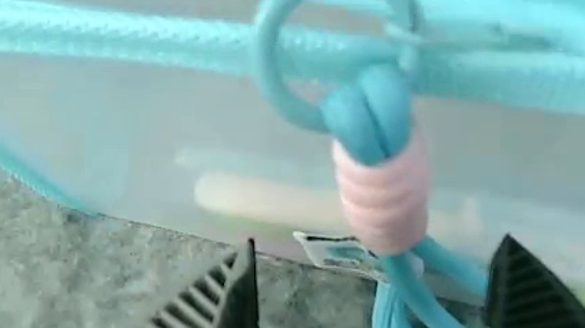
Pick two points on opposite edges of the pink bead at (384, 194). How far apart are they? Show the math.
Physical size ≈ 1.4 cm
Opposite edges: (340, 200), (428, 190)
Size in the image = √((428 − 340)² + (200 − 190)²) = 89 px
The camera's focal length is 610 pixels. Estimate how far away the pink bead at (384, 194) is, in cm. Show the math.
Depth = focal length × physical size ÷ size in the image = 610 × 1.4 ÷ 89 = 9.6 cm
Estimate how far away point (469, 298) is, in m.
0.185
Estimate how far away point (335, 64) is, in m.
0.087
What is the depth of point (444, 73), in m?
0.088
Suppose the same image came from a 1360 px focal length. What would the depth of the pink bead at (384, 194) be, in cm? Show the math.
Depth = focal length × physical size ÷ size in the image = 1360 × 1.4 ÷ 89 = 21.4 cm
